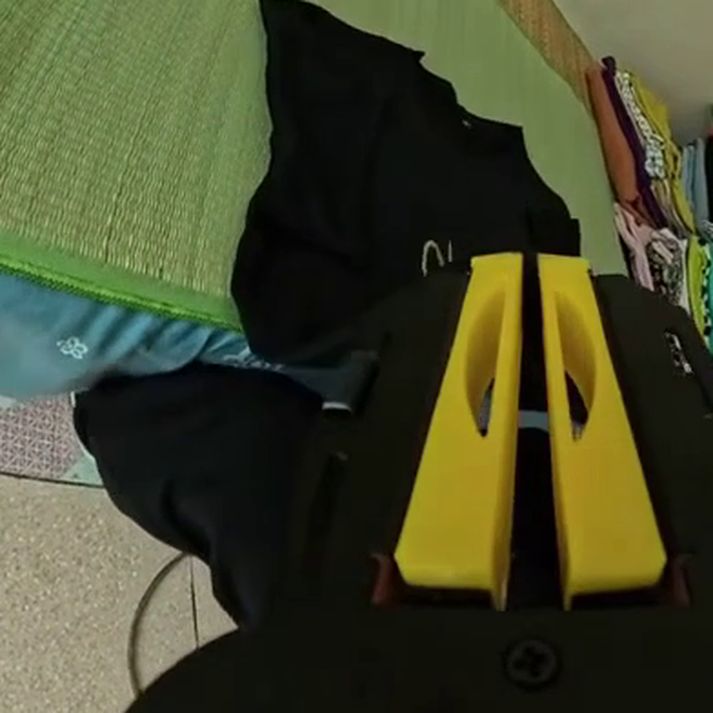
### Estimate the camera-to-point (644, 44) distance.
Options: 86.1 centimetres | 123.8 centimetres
123.8 centimetres

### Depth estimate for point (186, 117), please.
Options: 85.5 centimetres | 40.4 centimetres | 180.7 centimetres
40.4 centimetres

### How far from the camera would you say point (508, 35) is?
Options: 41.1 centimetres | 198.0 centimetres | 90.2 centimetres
90.2 centimetres

